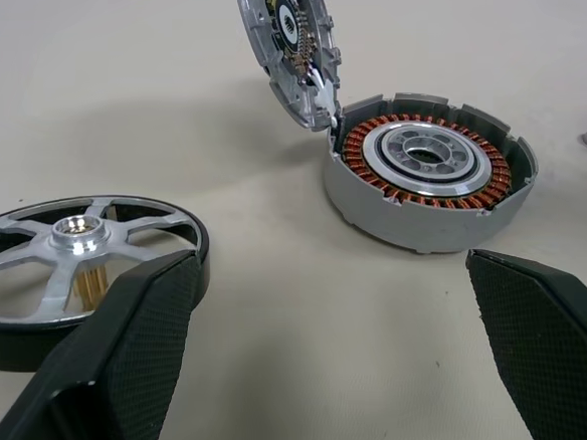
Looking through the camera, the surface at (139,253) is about 13.1 centimetres away.
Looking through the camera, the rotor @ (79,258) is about 12.7 centimetres away.
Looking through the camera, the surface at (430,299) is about 15.3 centimetres away.
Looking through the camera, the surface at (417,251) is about 16.8 centimetres away.
